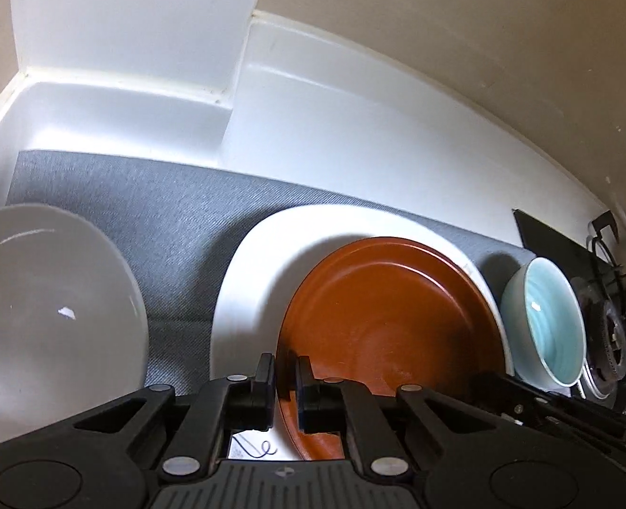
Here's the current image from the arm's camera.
the spot at pixel (x=95, y=49) distance from viewpoint	16.5 centimeters
the spot at pixel (x=85, y=80) distance from viewpoint	17.5 centimeters
the spot at pixel (x=263, y=328) distance from viewpoint	16.4 centimeters
the spot at pixel (x=151, y=214) distance from viewpoint	19.0 centimeters
the spot at pixel (x=551, y=244) distance from viewpoint	41.5 centimeters
the spot at pixel (x=170, y=195) distance from viewpoint	20.0 centimeters
